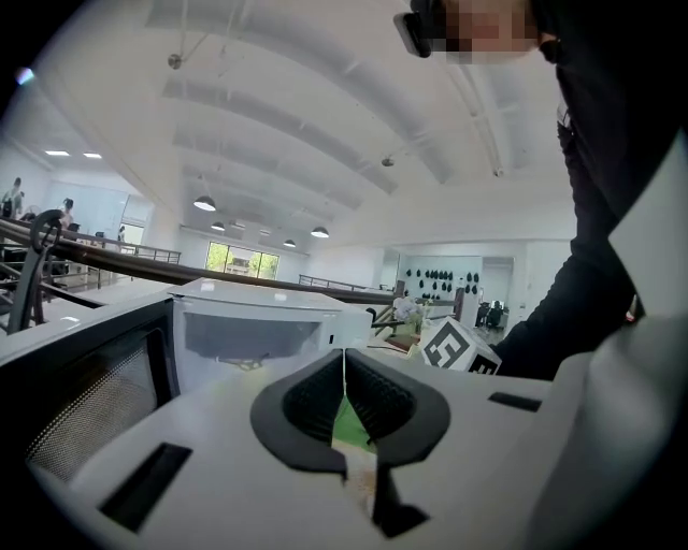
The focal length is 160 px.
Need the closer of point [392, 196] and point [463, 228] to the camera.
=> point [463, 228]
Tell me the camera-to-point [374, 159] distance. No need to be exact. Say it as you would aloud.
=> three hundred six centimetres
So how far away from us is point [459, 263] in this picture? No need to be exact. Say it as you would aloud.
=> four hundred three centimetres
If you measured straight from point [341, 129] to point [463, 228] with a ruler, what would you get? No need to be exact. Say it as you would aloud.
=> two hundred ninety-eight centimetres
